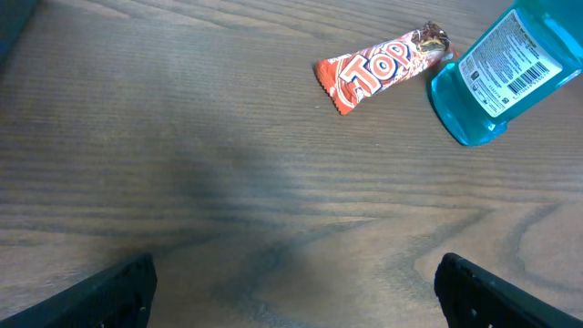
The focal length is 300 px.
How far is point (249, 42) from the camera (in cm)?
26.0
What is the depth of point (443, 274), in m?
0.091
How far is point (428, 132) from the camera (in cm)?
26.8
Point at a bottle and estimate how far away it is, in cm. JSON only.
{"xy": [523, 59], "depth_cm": 20.7}
